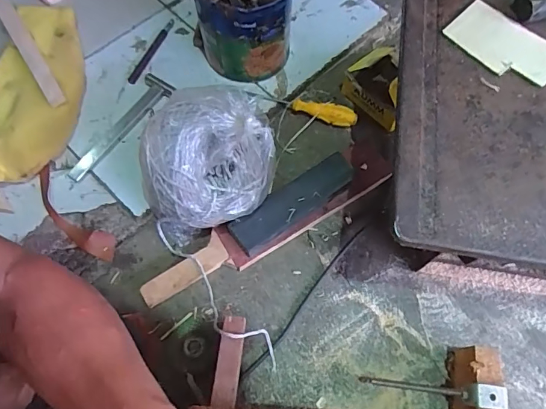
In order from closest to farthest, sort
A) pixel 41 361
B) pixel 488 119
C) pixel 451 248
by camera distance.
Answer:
1. pixel 41 361
2. pixel 451 248
3. pixel 488 119

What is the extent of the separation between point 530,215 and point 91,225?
0.558m

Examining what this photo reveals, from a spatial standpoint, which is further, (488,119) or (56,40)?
(56,40)

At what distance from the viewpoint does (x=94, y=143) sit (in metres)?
0.657

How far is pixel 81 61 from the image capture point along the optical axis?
0.676 m

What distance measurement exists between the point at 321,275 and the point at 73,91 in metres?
0.458

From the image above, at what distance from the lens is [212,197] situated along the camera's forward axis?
51.3 centimetres

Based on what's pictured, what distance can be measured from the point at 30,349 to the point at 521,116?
494mm

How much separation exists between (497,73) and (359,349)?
377mm

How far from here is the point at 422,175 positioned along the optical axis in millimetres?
389

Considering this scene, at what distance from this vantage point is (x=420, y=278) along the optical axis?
593 mm

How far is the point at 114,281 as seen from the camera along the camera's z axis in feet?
1.955

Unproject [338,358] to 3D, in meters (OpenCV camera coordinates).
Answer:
(0.087, 0.205, 0.553)

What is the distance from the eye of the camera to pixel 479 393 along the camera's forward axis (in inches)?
18.14

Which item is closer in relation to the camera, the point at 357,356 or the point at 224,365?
the point at 224,365

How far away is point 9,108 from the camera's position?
666mm

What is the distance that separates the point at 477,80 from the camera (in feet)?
1.436

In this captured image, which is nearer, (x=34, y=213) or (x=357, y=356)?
(x=357, y=356)

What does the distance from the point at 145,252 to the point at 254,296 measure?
170 millimetres

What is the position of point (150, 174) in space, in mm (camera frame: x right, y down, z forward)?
(-147, -37, 512)

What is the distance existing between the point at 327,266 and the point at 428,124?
266mm

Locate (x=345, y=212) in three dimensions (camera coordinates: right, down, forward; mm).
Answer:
(111, 12, 632)

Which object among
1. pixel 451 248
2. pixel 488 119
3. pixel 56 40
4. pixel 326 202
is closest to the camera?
pixel 451 248
